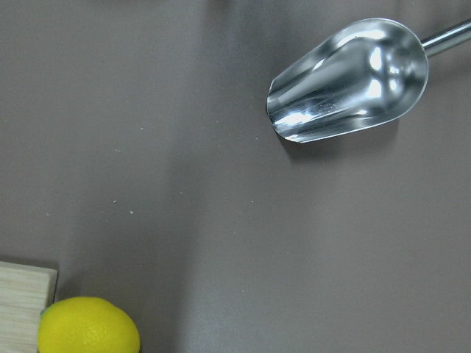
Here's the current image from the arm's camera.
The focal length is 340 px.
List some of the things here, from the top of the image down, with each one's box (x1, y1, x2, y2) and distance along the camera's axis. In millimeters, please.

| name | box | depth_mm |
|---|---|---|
| metal scoop | [267, 18, 471, 143] | 333 |
| light wooden block | [0, 261, 57, 353] | 311 |
| yellow lemon | [38, 296, 140, 353] | 273 |

